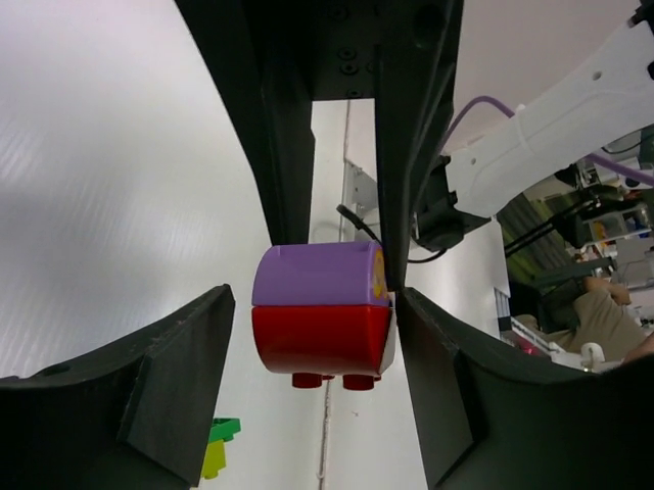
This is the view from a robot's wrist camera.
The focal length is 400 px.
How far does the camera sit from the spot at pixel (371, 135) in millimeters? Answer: 632 mm
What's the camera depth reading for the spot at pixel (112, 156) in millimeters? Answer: 308 mm
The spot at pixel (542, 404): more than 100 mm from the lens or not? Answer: Nope
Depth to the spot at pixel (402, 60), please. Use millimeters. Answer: 106 mm
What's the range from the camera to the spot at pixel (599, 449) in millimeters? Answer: 44 mm
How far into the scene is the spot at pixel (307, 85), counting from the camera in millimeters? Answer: 162 mm
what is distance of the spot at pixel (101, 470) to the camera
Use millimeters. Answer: 68 mm
